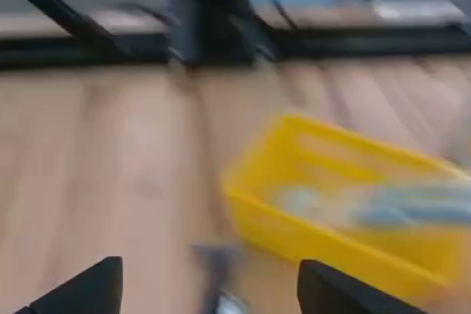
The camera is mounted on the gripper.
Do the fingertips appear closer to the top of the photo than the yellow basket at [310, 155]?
no

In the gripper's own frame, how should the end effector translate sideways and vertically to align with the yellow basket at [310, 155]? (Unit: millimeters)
100 mm to the right and 28 mm down

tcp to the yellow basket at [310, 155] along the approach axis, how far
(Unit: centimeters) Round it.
25 cm

